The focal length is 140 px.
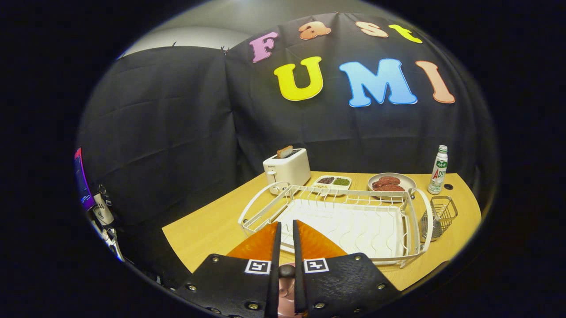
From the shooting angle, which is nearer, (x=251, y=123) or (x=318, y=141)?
(x=318, y=141)

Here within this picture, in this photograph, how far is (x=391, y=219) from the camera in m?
0.30

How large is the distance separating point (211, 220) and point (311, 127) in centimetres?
71.8

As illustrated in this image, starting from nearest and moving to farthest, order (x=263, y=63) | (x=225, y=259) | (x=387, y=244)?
(x=225, y=259) < (x=387, y=244) < (x=263, y=63)

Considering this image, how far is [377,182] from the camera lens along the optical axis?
19.98 inches

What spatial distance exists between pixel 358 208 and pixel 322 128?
0.53m

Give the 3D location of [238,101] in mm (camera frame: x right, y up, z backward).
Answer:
(-373, 543, -950)

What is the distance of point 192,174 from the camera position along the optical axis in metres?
0.82

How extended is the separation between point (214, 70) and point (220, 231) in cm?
122.8

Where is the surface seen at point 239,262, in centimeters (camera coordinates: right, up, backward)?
(-2.8, -6.6, -6.3)

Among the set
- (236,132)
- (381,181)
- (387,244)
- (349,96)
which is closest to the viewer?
(387,244)

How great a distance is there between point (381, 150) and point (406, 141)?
150 millimetres

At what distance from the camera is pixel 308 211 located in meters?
0.44

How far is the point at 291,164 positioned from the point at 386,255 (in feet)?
1.54

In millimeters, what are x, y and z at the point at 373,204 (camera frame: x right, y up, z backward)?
(280, -150, -399)

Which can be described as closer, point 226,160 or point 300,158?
point 300,158

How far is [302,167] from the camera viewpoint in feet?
2.11

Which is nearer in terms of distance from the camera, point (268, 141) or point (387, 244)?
point (387, 244)

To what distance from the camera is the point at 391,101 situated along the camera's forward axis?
1.659 ft

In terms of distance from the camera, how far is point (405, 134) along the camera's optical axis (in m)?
0.52

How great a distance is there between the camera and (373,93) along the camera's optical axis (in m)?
0.54

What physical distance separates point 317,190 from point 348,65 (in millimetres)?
749

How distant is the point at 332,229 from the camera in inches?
13.19
